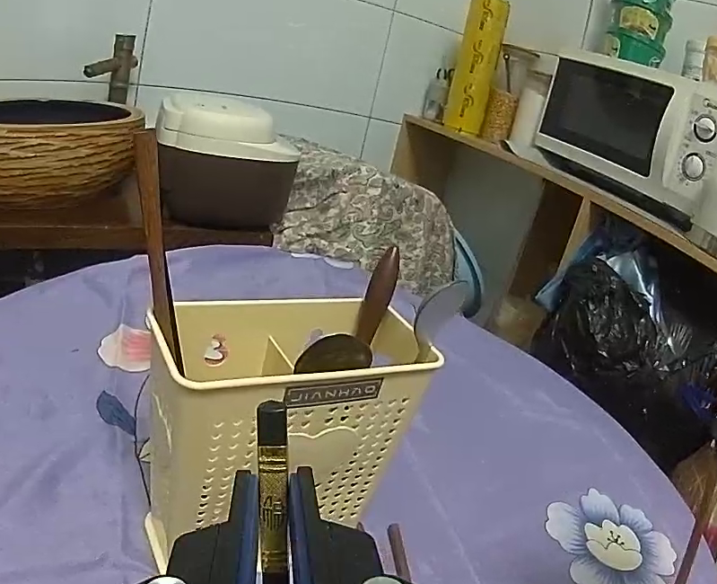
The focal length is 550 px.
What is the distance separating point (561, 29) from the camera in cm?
119.2

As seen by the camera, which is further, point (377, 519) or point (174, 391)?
point (377, 519)

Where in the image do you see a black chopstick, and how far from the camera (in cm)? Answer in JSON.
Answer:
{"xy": [271, 453], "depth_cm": 12.7}

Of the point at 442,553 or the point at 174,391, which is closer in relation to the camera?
the point at 174,391

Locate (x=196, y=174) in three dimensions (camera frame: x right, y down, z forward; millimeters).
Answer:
(-236, -178, 786)

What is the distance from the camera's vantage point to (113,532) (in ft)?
0.966

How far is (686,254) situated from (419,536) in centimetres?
75.4

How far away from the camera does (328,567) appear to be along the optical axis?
0.263ft

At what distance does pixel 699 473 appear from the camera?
71.3cm

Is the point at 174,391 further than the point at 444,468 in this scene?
No

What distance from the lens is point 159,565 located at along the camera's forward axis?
0.927ft

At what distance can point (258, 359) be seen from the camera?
12.12 inches

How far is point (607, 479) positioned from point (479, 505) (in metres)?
0.169

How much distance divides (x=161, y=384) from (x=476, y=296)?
1.167 m

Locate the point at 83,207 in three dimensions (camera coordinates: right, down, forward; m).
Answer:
(-0.439, -0.146, 0.809)

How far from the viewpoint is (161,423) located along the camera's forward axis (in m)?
0.254

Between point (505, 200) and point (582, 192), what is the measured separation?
0.430 meters

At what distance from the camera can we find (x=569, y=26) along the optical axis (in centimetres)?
116.6
